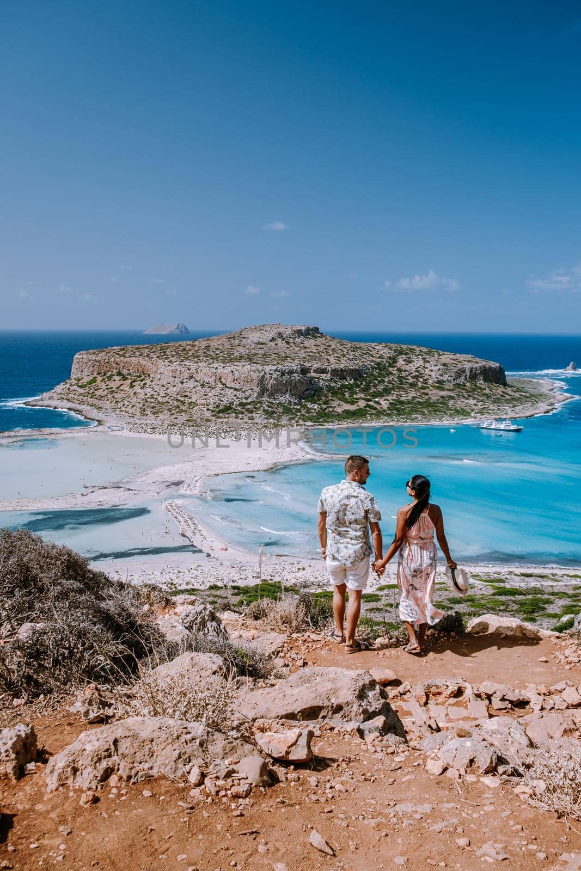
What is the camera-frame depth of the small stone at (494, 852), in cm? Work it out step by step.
Opposite edges: (475, 852), (508, 856)
Physical size across the line of sight ≈ 16.4 cm
Size in the image = √((508 - 475)² + (856 - 852)²) = 33 px
Focal length ≈ 530 px
Depth = focal length × physical size / size in the image = 530 × 16.4 / 33 = 263.4 cm
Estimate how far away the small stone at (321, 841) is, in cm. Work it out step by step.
Opposite edges: (310, 832), (334, 856)
Physical size across the line of sight ≈ 16.8 cm
Size in the image = √((334 - 310)² + (856 - 832)²) = 34 px
Depth = focal length × physical size / size in the image = 530 × 16.8 / 34 = 261.9 cm
